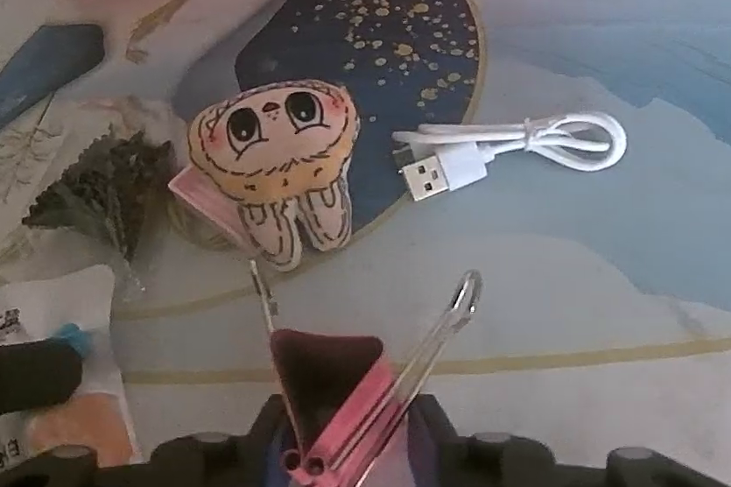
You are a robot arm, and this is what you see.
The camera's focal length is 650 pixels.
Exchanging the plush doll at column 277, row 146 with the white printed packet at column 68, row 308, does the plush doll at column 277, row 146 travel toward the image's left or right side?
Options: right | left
left
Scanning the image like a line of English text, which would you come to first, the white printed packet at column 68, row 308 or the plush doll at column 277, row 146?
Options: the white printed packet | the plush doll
the white printed packet
